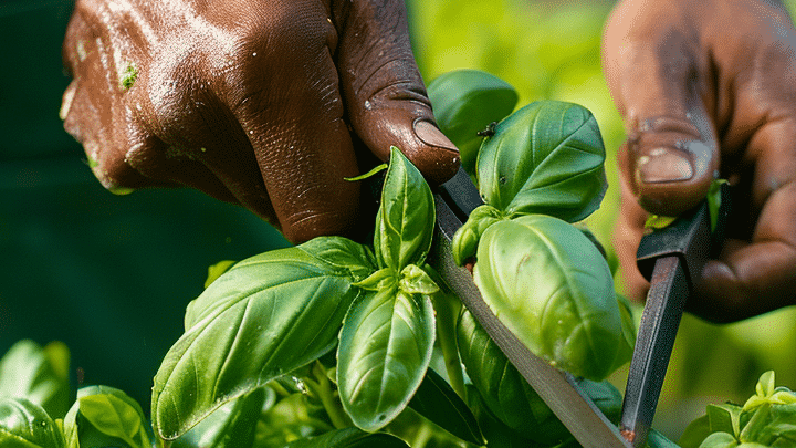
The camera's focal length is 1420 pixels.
The black blade @ [662, 314] is at a depth of 504 mm.
The nearer to the camera, of the surface at [557, 323] and the surface at [251, 11], is the surface at [557, 323].
Checking the surface at [231, 364] against the surface at [231, 24], the one with less depth is the surface at [231, 364].
The 3D distance between the surface at [557, 323] and the black blade @ [662, 314] comes to 108 mm.
